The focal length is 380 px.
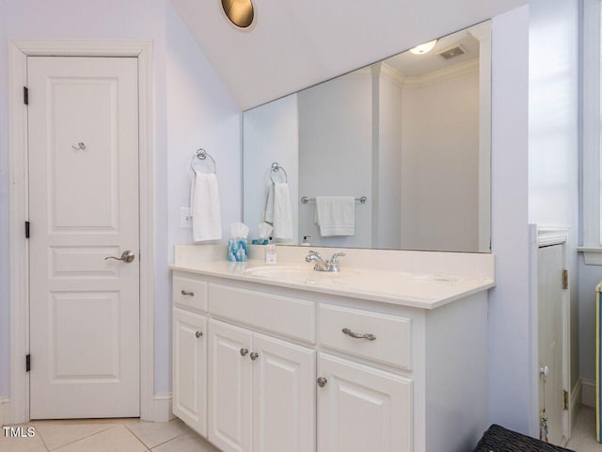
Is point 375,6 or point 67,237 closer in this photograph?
point 375,6

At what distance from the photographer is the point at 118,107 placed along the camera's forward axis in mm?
2092

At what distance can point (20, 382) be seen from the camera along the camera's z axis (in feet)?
6.68

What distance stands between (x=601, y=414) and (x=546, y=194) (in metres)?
1.15

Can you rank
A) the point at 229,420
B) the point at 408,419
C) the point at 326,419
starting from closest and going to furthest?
the point at 408,419, the point at 326,419, the point at 229,420

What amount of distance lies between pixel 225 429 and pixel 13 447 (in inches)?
42.8

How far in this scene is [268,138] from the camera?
2.36m

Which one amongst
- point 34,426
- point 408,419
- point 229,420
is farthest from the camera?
point 34,426

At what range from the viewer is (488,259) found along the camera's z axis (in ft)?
4.70

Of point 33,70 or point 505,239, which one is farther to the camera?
point 33,70

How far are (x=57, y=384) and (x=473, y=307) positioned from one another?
217 cm

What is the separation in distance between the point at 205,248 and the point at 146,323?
52cm

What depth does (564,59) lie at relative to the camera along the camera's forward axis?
5.90 ft

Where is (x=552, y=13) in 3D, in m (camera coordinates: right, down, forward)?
(1.09, -0.92, 1.62)

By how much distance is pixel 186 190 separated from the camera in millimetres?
2178

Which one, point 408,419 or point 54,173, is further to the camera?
point 54,173

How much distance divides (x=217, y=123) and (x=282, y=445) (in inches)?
70.6

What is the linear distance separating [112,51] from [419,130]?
169 centimetres

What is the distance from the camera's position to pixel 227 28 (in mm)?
2082

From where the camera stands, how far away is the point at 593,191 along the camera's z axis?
2070 mm

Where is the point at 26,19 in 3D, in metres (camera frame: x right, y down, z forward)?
(-1.48, -1.12, 2.03)

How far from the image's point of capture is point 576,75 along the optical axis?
6.61 ft

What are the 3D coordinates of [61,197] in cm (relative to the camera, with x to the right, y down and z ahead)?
(-132, -16, 207)
